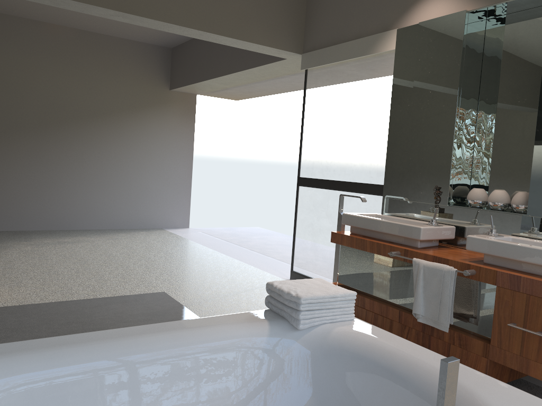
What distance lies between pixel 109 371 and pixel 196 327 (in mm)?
381

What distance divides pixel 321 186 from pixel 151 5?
7.20 feet

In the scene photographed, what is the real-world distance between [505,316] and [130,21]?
3.57 metres

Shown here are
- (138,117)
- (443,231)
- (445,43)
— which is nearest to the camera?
(443,231)

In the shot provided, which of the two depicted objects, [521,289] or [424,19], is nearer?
[521,289]

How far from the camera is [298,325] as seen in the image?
1.97m

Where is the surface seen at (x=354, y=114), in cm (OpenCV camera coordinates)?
(119, -119, 671)

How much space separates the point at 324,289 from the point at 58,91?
613 cm

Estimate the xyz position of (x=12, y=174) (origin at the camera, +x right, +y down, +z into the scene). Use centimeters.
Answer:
(-365, -34, 665)

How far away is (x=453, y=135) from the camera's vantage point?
3.22m

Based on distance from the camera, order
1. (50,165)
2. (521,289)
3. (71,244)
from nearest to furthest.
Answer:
(521,289) < (71,244) < (50,165)

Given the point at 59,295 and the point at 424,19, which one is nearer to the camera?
the point at 424,19

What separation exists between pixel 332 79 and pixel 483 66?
7.62 m

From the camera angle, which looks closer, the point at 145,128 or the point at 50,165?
the point at 50,165

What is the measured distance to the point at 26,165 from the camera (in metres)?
6.73

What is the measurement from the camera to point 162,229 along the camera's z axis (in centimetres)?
780

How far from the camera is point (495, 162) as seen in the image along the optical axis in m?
3.21

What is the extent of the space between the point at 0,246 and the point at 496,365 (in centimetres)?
542

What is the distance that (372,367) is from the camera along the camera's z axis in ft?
5.92

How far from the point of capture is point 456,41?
3.22m

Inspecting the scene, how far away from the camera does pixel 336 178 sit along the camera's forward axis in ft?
22.8

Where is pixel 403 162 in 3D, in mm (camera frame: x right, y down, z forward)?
(1015, -279, 3608)

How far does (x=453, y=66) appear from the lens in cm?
323
